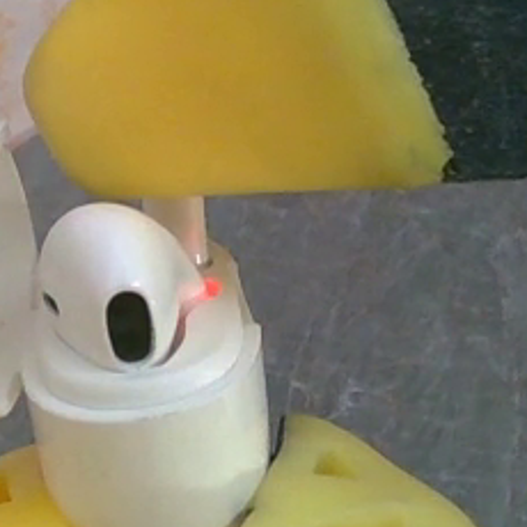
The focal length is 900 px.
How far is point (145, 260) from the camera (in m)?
0.072
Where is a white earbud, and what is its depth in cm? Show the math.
Pixel: (115, 278)
Edges: (47, 241), (178, 328)
Size in pixels = √((178 - 47)² + (328 - 241)²) = 157 px
Actual size ≈ 1.3 cm
Distance = focal length · actual size / size in pixels = 900 · 1.3 / 157 = 7.5 cm
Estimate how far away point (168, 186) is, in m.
0.081
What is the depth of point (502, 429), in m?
0.480
